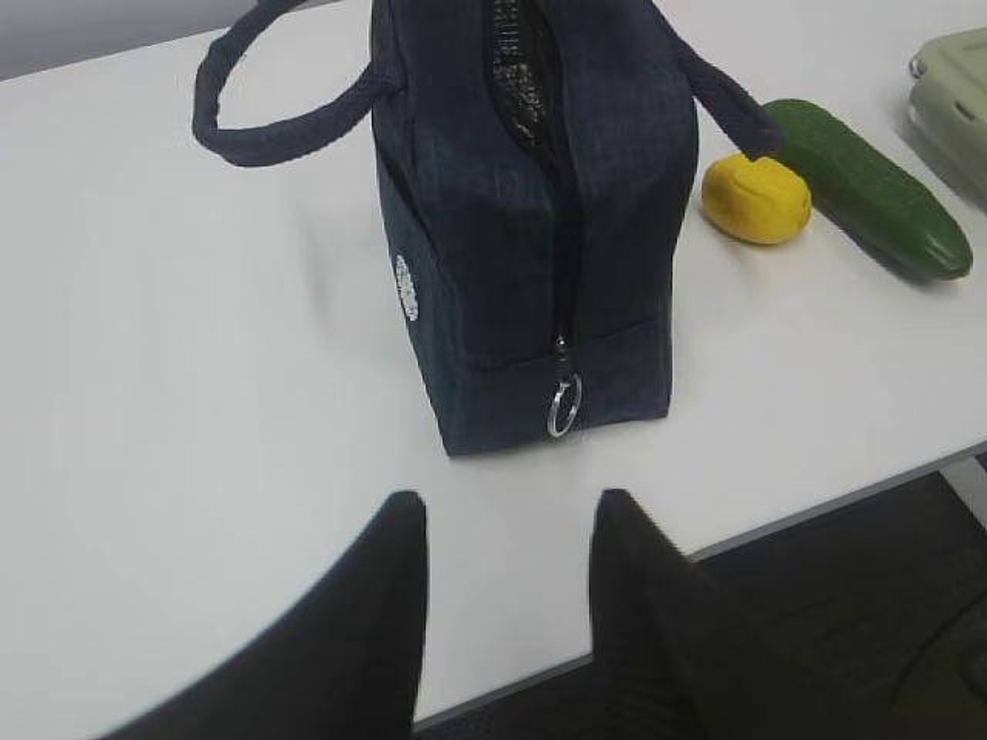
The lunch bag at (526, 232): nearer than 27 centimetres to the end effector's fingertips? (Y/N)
Y.
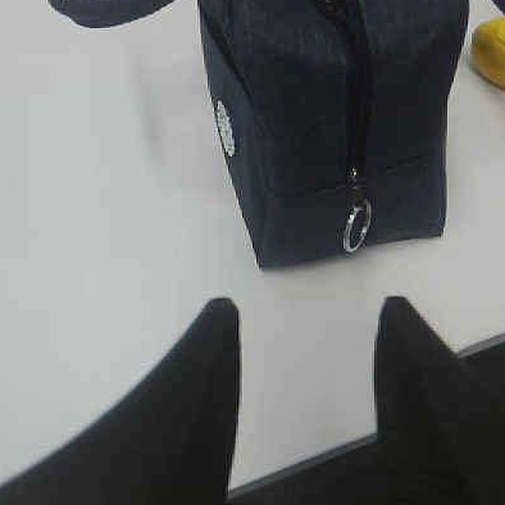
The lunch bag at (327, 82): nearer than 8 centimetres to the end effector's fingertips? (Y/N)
N.
